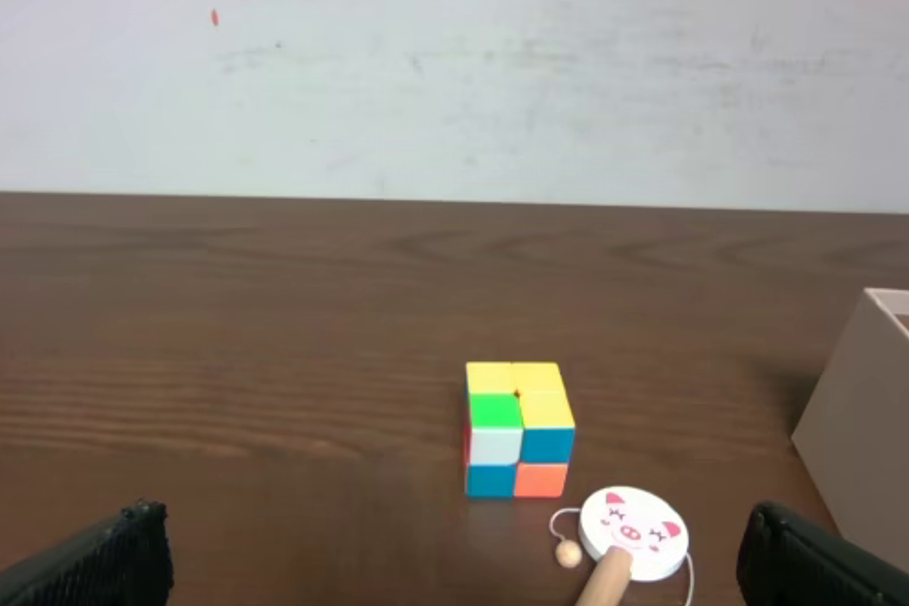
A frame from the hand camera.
**How far ahead of the fingertips is the multicoloured cube, measured along the gripper's pointing direction (centimetres)? Digits only.**
16.0

**The multicoloured cube sits on which side of the fingers, left or right?**
right

**Estimate the distance between the fingertips and the wooden stick. Report lengths in centimetres. Digits only.**
19.2

